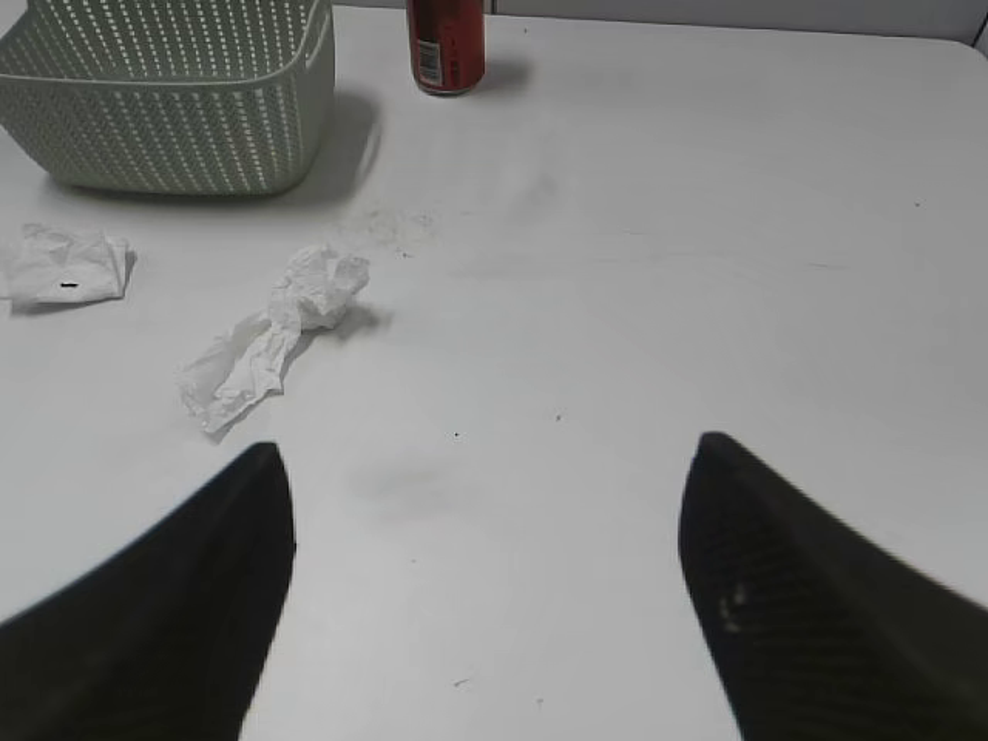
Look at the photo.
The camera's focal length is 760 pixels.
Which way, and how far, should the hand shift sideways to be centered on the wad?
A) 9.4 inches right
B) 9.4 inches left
B
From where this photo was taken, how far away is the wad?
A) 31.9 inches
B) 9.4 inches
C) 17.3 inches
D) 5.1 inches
C
